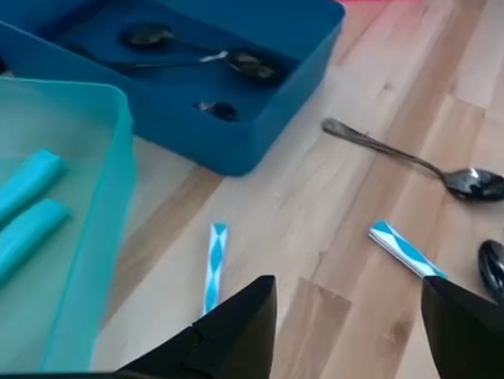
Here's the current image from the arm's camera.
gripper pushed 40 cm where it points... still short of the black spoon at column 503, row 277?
No
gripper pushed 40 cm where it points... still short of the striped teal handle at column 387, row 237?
No
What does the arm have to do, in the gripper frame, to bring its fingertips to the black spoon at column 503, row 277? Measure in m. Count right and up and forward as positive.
(0.124, -0.078, 0.158)
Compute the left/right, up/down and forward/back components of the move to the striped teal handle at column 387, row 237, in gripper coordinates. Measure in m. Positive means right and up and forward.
(0.044, -0.056, 0.180)
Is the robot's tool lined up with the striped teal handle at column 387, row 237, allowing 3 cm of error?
No
